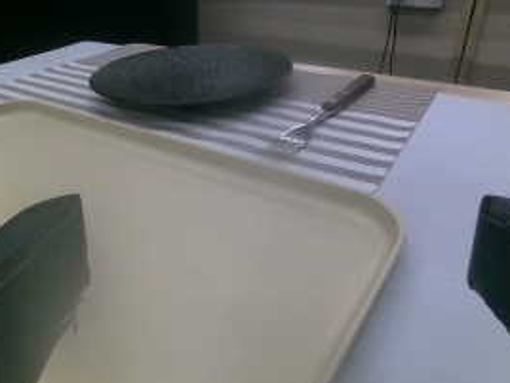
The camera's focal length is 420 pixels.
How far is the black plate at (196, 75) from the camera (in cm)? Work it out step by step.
Physical size ≈ 20.1 cm
Opposite edges: (92, 76), (288, 76)
Size in pixels = 288 − 92 = 196 px
Distance = focal length × physical size ÷ size in pixels = 420 × 20.1 ÷ 196 = 43.1 cm
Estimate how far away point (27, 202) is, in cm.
26.0
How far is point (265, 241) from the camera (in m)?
0.22
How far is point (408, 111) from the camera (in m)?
0.37
